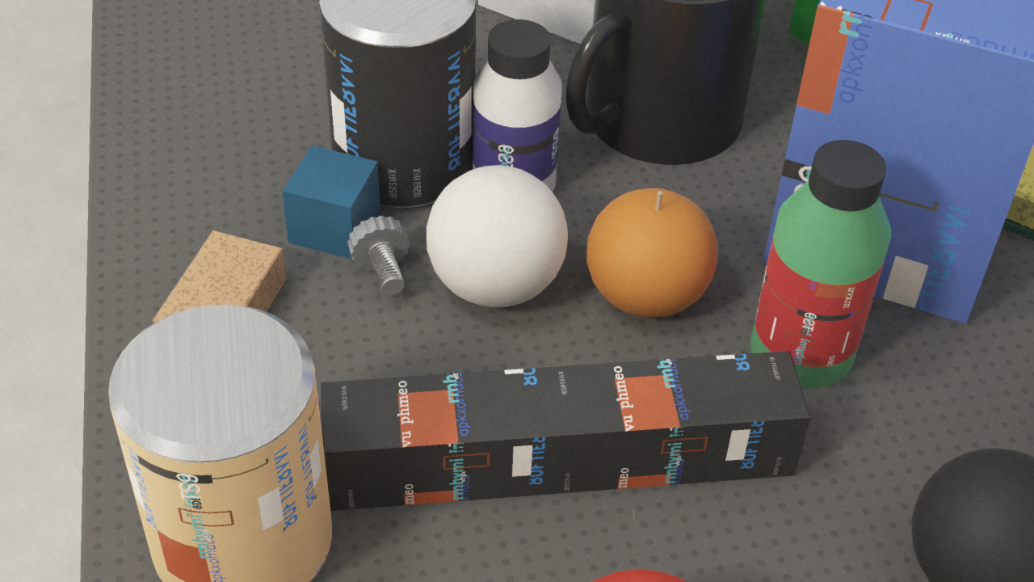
Guess how far the bottle near [825, 264] is from the lens.
Options: 24 centimetres | 39 centimetres | 100 centimetres | 62 centimetres
Answer: 62 centimetres
How long would a straight line from the block near [329, 200] to the spot at [424, 196] be?
Options: 3 centimetres | 1 centimetre | 2 centimetres | 6 centimetres
Answer: 6 centimetres
Is the ball near [497, 236] nearer than 36 centimetres to the camera or not?
Options: No | Yes
Answer: No
From where this photo was taken, how far away is the spot at [14, 461]?
Options: 159 centimetres | 341 centimetres
Answer: 159 centimetres
